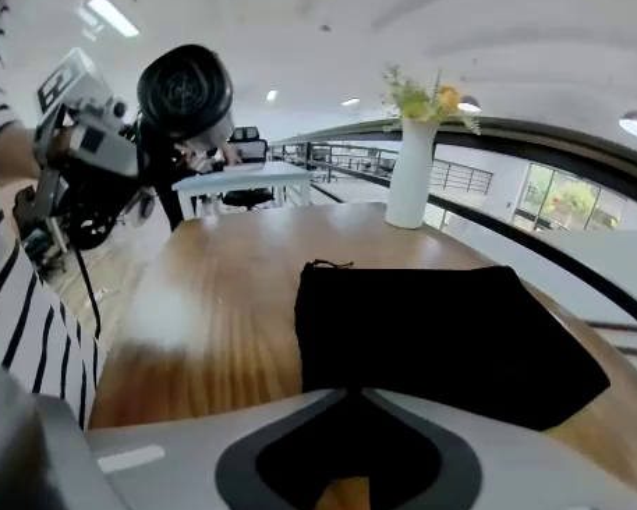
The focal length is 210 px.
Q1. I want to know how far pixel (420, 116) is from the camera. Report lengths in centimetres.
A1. 35.6 cm

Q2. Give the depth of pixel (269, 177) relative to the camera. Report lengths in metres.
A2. 1.241 m

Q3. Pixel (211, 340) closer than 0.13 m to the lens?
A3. no

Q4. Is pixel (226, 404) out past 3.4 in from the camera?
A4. yes

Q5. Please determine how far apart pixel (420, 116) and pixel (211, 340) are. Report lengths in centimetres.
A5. 49.5 cm

